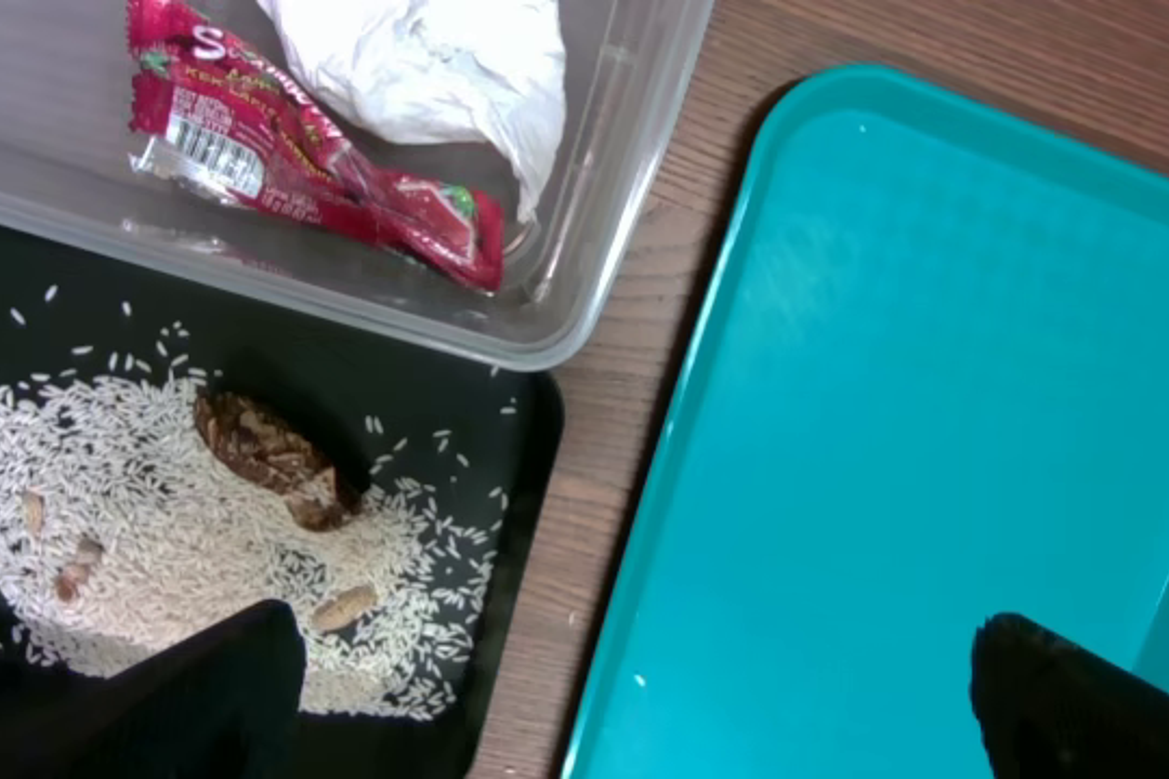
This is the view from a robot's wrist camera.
At full length, the brown scrap measures close to 7.2 centimetres.
For the brown scrap, the width is 2.6 centimetres.
Measured point to point, the white tissue located at column 444, row 63 and the red wrapper located at column 317, row 161 are 5.5 centimetres apart.
